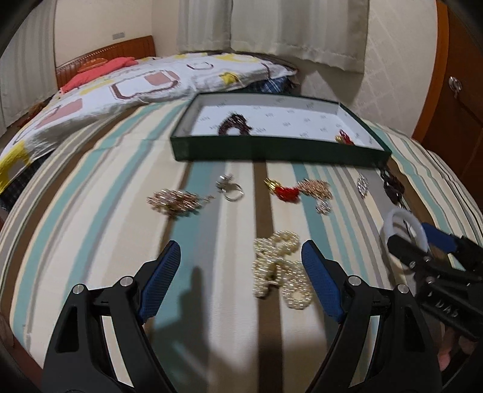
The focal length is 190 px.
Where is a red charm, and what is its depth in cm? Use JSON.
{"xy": [286, 194], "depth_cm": 18.3}
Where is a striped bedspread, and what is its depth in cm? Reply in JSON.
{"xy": [83, 221], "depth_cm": 15.0}
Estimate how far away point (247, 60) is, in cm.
79.4
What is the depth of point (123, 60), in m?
1.28
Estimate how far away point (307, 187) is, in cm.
19.8
